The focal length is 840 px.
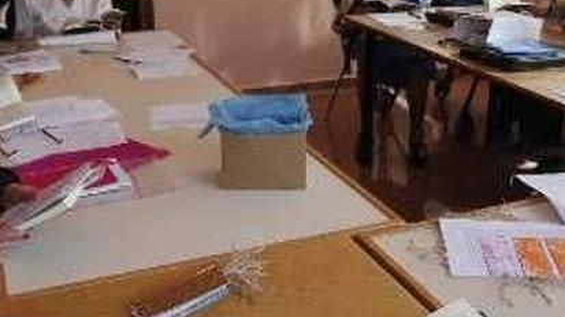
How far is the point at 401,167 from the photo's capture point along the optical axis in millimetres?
4314

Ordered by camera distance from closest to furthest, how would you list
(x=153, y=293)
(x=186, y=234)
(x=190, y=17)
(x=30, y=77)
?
(x=153, y=293), (x=186, y=234), (x=30, y=77), (x=190, y=17)

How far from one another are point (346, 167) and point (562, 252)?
2706 millimetres

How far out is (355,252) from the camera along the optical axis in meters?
1.63

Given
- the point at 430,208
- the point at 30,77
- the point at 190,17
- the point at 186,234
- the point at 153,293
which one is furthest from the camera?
the point at 190,17

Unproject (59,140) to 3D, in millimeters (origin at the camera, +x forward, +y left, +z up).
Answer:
(2352, 611, 49)

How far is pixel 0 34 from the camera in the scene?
380cm

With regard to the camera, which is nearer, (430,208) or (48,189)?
(48,189)

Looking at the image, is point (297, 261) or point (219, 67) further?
point (219, 67)

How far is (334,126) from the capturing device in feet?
16.5

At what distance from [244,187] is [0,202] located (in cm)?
60

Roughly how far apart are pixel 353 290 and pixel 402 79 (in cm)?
304

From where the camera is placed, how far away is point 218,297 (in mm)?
1437

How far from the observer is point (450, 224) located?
1.74 metres

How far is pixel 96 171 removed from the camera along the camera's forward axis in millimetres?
1976

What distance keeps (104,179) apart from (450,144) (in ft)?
9.81

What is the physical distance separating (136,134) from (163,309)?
42.6 inches

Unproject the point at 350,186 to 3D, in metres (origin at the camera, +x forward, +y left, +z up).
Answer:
(2.00, -0.16, -0.07)

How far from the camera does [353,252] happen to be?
1629 mm

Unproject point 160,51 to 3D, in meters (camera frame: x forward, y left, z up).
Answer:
(3.41, 0.48, 0.42)

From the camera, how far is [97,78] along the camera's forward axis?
302 centimetres

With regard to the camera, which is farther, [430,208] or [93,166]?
[430,208]

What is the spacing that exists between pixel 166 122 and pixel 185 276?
105cm
